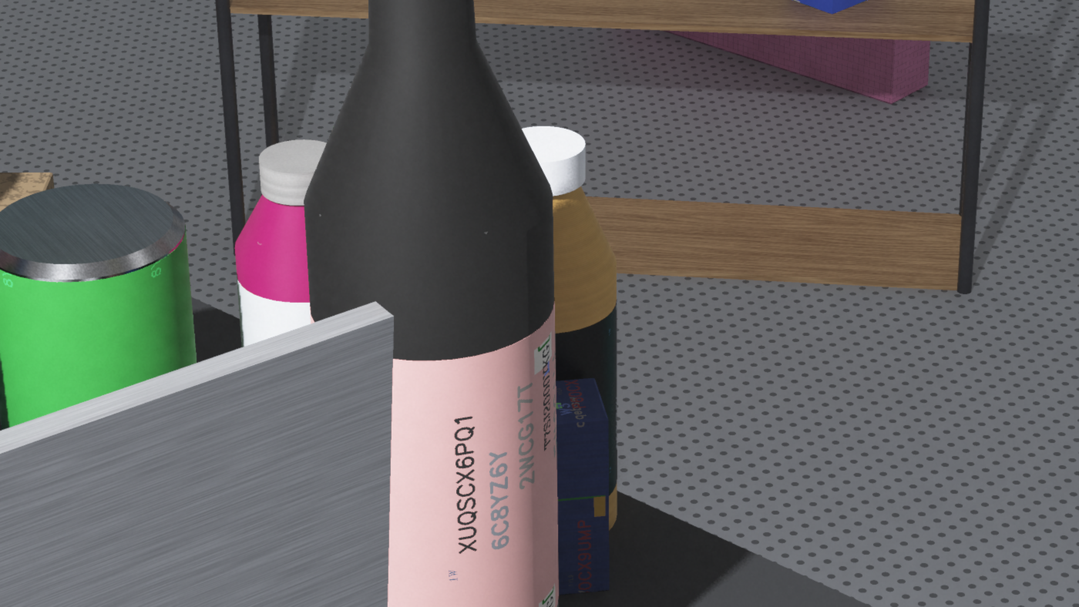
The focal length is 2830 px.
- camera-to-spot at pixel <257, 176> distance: 3.35 metres
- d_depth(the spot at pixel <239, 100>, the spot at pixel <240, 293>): 2.48 metres
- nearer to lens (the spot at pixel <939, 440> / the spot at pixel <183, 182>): the spot at pixel <939, 440>
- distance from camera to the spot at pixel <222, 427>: 0.70 metres
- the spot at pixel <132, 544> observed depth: 0.70 metres
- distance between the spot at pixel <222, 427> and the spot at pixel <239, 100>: 2.87 metres
